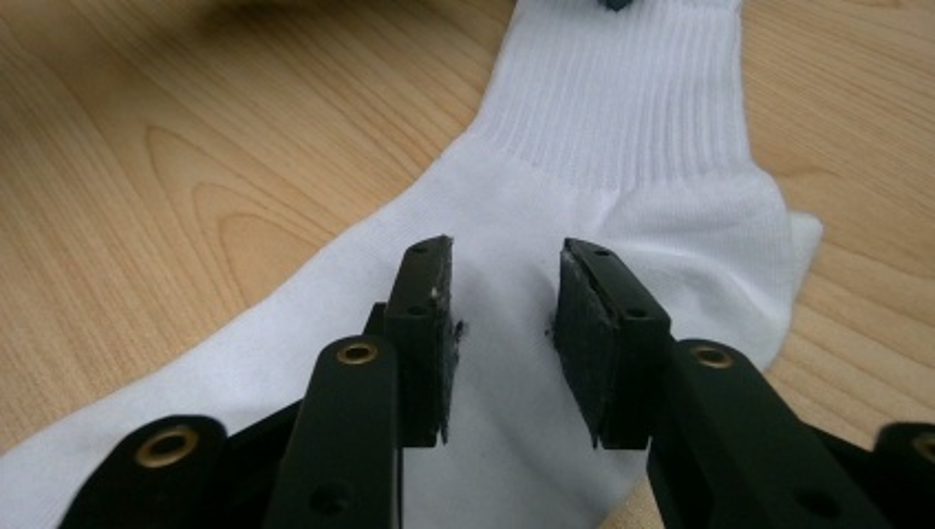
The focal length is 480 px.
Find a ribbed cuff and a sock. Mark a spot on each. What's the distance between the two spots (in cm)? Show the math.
Ribbed cuff: at (611, 104), depth: about 14.4 cm
Sock: at (598, 157), depth: about 13.4 cm
Difference across the image: about 2.0 cm
Depth difference = 14.4 - 13.4 = 1.0 cm
Distance = sqrt(difference across the image^2 + depth difference^2) = sqrt(2.0^2 + 1.0^2) = 2.2 cm
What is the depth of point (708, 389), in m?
0.06
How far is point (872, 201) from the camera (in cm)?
13.0
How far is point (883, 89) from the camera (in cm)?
15.2
